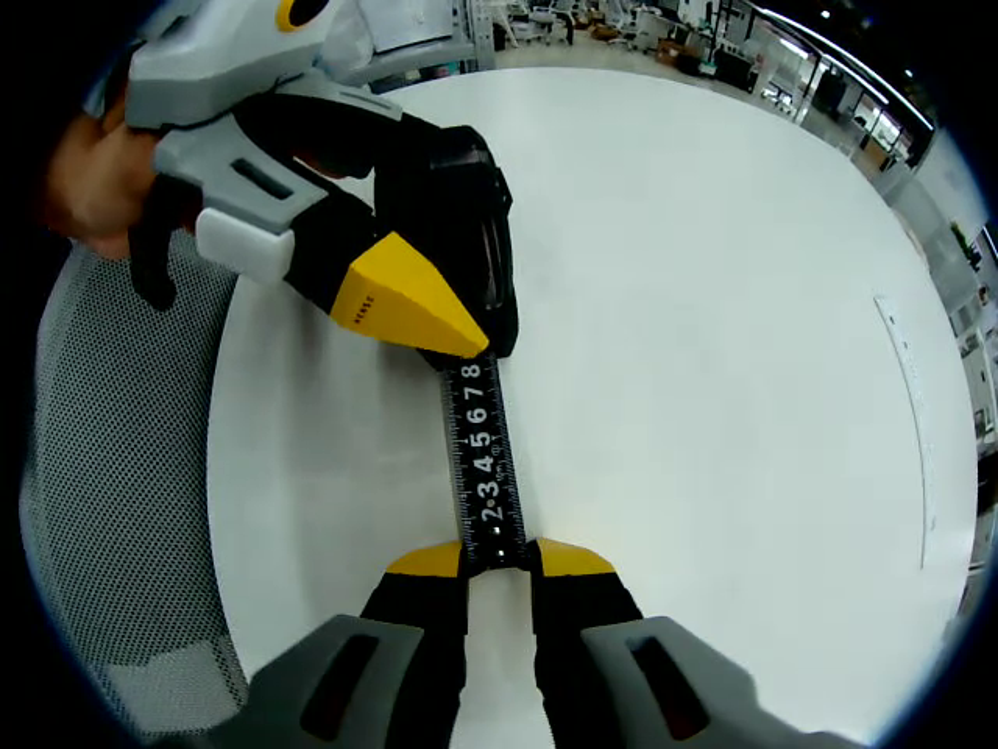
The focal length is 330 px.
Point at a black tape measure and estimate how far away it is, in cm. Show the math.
Location: (484, 475)
Edge pixels: (450, 470), (512, 460)
Apparent size = √((512 - 450)² + (470 - 460)²) = 63 px
Actual size ≈ 2.3 cm
Depth = focal length × actual size / apparent size = 330 × 2.3 / 63 = 12.0 cm
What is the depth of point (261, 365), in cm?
16.1
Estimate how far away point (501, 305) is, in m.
0.116
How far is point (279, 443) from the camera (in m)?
0.144
